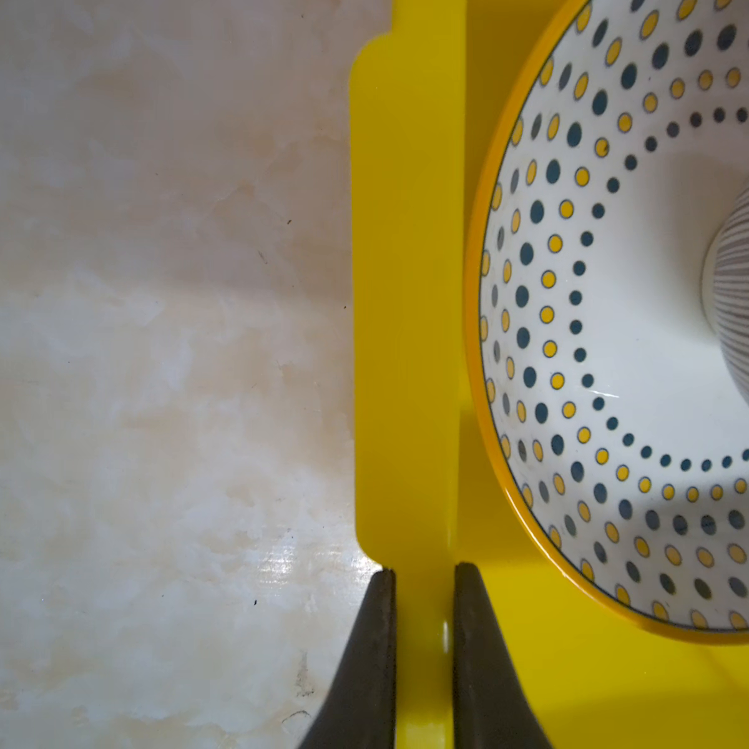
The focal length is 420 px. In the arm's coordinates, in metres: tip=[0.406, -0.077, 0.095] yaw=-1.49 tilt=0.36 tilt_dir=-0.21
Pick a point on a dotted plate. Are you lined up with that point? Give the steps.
Dotted plate: at (545, 310)
Going straight down, the gripper lands at: (416, 601)
Offset right in the image ≈ 0.054 m
Offset up in the image ≈ 0.059 m
Image right, in the arm's axes = (cos(yaw), sin(yaw)) = (cos(-1.49), sin(-1.49)) = (0.081, -0.997)
Image up, in the arm's axes = (-sin(yaw), cos(yaw)) = (0.997, 0.081)
Move = offset right × image right + offset up × image up = 0.054 × (0.081, -0.997) + 0.059 × (0.997, 0.081) = (0.063, -0.049) m
Goal = tip + move = (0.406, -0.077) + (0.063, -0.049) = (0.469, -0.126) m
Distance to move = √(0.063² + (-0.049)²) = 0.080 m
Lined up (within 0.02 m)? 0.080 ≥ 0.02, so no
